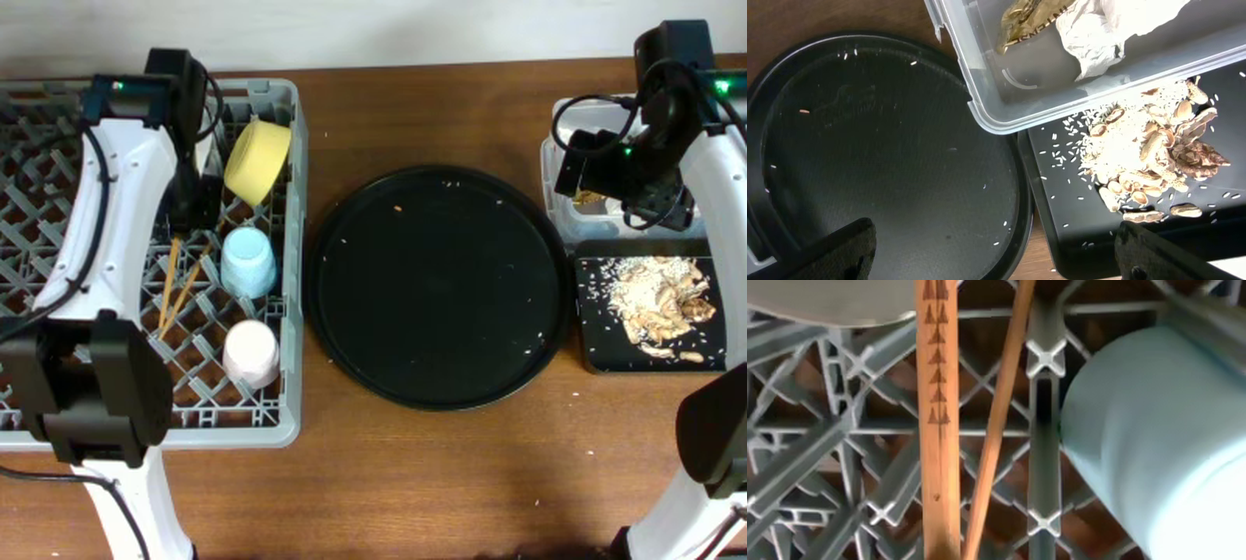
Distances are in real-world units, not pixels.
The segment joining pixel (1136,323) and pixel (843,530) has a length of 0.171 metres.
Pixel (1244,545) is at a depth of 0.115 metres.
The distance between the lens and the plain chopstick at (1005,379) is 0.178 metres.
